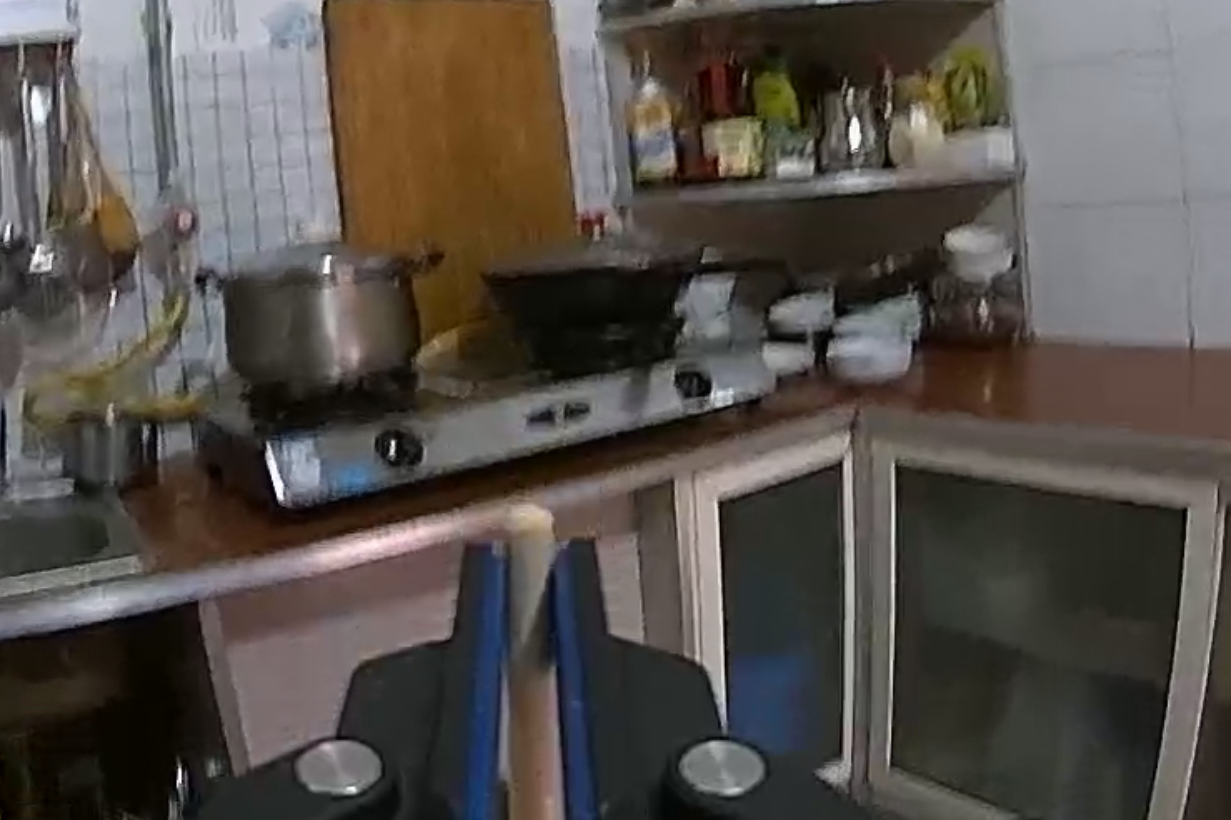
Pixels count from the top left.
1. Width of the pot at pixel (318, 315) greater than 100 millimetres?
Yes
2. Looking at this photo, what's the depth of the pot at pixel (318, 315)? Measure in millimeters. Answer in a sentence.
The photo places the pot at pixel (318, 315) at a depth of 1180 millimetres.
